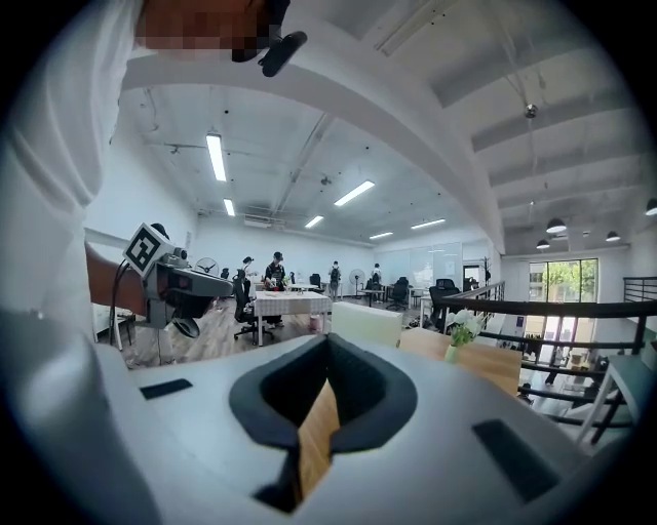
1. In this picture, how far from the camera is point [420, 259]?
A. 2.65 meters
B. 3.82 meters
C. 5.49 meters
C.
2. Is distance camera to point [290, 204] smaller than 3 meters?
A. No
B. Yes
A.
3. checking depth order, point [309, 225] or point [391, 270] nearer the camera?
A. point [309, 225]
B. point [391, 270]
A.
